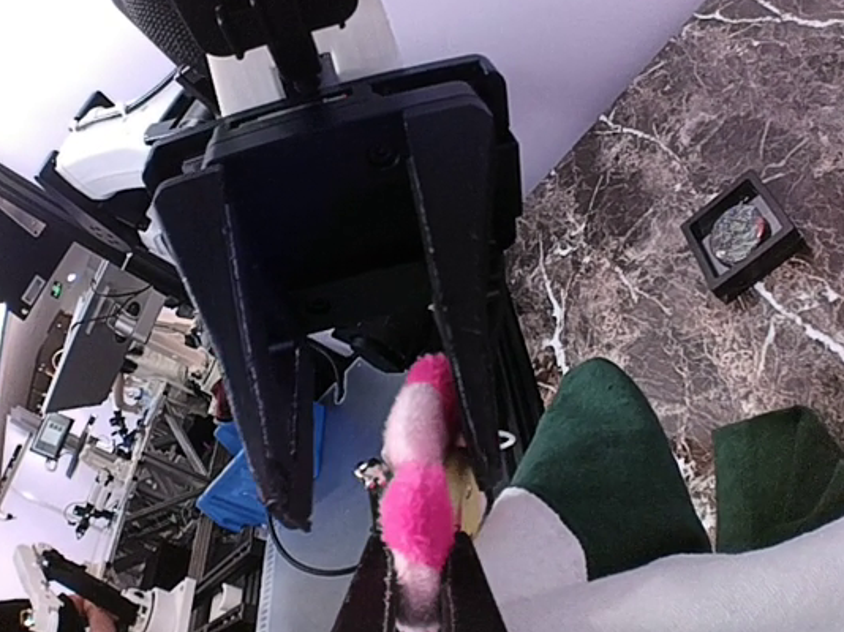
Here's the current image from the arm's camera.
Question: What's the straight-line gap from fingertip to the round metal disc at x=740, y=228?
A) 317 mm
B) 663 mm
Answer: A) 317 mm

